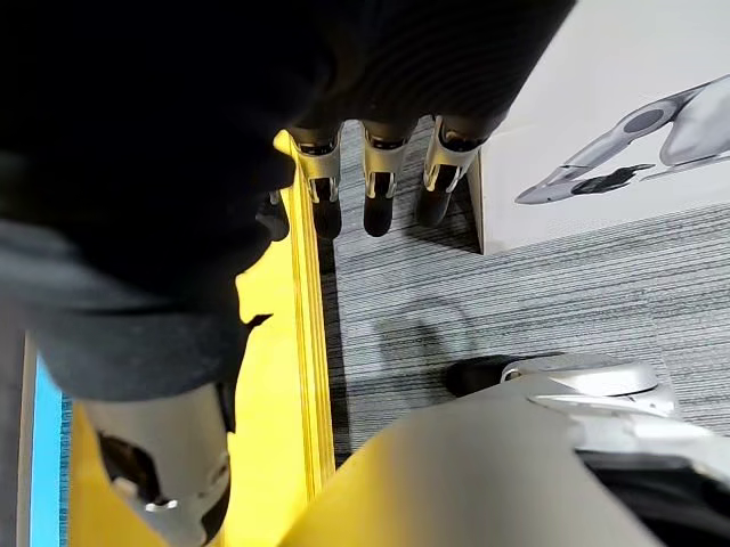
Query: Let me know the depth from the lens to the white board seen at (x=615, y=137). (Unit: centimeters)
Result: 29.4
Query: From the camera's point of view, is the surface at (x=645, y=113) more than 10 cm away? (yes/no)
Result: Yes
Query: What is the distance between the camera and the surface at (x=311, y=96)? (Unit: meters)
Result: 0.055
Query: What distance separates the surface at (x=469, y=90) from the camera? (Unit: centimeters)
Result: 6.8
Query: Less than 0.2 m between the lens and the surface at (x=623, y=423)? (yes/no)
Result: Yes
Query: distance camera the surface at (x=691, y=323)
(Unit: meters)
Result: 0.452
